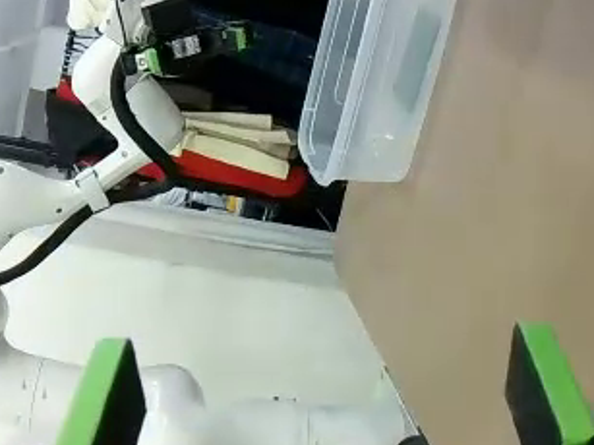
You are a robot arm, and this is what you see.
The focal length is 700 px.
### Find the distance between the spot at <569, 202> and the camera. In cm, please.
Approximately 48.2cm.

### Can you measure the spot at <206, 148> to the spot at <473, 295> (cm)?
Approximately 150.3cm.

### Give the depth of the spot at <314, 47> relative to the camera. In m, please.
Depth: 1.891m.

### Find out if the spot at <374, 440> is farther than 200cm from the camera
no

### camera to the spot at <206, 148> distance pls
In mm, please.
Maybe 2027mm.

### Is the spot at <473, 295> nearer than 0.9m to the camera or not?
yes

